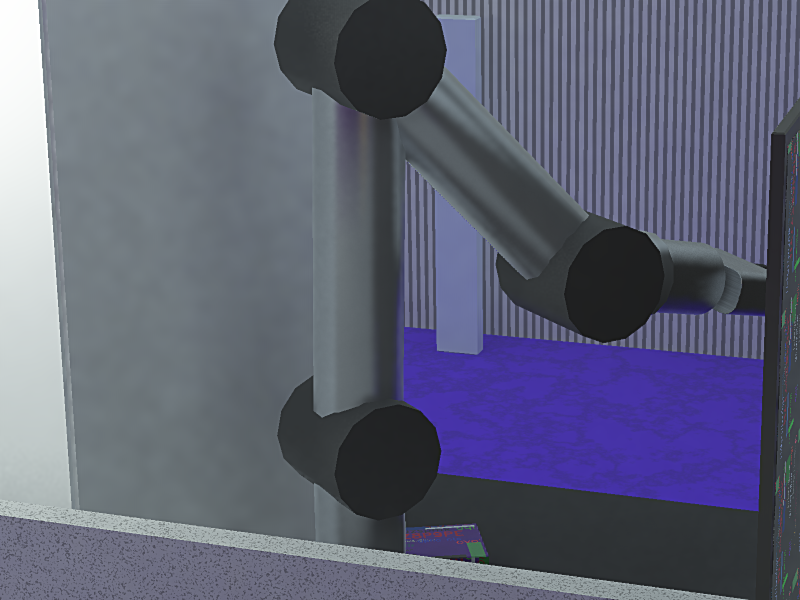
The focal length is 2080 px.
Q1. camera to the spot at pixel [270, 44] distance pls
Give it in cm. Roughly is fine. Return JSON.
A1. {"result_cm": 164}

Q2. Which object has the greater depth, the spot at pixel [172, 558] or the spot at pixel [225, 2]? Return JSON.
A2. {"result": "spot at pixel [225, 2]"}

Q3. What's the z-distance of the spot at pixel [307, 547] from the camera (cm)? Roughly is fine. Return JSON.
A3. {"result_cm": 109}

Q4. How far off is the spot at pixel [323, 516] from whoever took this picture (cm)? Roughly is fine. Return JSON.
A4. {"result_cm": 159}

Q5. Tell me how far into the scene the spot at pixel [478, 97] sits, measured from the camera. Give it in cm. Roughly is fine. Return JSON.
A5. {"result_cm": 494}

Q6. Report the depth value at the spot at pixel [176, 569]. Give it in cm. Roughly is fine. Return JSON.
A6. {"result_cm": 111}

